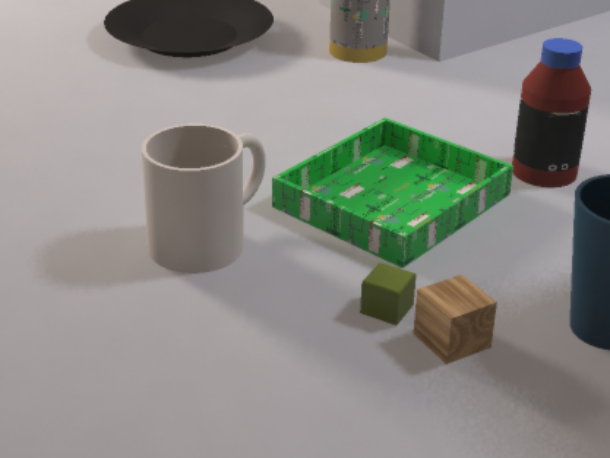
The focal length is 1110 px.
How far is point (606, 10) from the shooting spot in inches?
48.58

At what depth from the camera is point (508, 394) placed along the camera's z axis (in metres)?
0.680

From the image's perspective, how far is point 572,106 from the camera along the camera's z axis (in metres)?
0.860

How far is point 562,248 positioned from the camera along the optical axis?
32.32 inches

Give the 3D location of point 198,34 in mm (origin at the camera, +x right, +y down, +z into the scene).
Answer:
(-112, -204, 1151)

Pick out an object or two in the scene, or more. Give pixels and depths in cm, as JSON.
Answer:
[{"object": "cube", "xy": [388, 293], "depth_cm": 72.5}, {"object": "mug", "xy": [198, 198], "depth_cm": 75.0}]

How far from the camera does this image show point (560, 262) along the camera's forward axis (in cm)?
80.4

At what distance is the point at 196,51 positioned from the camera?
107.3 centimetres

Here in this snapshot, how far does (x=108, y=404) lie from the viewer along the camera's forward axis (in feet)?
2.171

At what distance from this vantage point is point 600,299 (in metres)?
0.698

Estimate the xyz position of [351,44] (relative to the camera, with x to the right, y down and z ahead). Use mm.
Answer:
(46, -183, 1094)
